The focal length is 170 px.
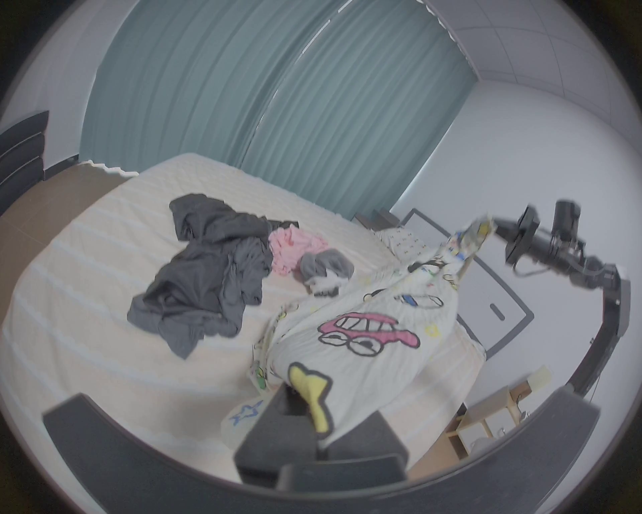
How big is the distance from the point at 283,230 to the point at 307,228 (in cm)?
31.5

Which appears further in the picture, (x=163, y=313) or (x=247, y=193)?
(x=247, y=193)

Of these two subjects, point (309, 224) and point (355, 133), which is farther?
point (355, 133)

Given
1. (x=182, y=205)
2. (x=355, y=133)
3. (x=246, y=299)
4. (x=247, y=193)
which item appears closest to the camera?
(x=246, y=299)

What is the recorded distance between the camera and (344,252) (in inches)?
32.74

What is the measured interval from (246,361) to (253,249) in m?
0.230

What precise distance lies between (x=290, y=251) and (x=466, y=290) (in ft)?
4.540

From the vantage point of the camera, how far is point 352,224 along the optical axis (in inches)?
56.97

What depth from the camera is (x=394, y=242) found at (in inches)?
56.51

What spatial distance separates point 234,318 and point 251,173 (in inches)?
53.24

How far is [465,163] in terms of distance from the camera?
1248mm

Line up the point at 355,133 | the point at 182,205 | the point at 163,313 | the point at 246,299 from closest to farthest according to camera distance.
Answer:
the point at 163,313
the point at 246,299
the point at 182,205
the point at 355,133

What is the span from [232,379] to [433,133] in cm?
240.6

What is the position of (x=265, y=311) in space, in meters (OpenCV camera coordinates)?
(-0.114, 0.115, 0.346)

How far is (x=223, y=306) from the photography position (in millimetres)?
270

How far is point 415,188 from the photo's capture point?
1709mm

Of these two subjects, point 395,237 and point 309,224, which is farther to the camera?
point 395,237

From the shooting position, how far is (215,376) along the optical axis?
19.9cm

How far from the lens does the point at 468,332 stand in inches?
37.87

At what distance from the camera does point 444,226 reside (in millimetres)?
1364

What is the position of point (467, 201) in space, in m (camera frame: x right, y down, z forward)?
(1.315, -0.491, 1.208)

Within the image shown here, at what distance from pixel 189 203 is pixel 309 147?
1.183 metres

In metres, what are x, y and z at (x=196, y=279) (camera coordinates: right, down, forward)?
(-0.197, 0.037, 0.240)
